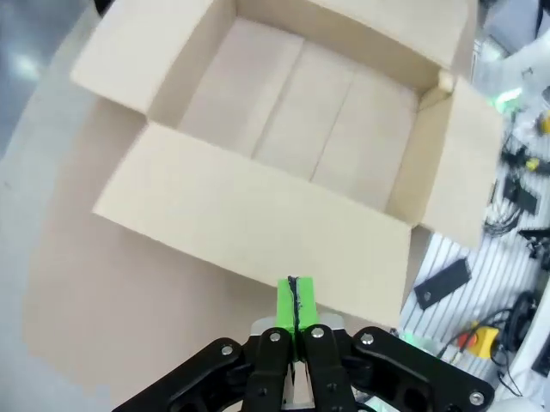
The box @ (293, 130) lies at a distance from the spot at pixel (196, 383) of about forty-one centimetres.
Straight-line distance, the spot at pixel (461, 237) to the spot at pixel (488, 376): sixty centimetres.
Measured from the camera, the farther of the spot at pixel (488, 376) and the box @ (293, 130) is the spot at pixel (488, 376).
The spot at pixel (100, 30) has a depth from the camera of thirty centimetres.
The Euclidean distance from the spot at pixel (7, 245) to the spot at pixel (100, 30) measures one hundred fifty-eight centimetres.
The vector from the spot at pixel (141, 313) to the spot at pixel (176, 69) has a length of thirty-five centimetres.
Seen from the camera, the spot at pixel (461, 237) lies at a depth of thirty-seven centimetres.
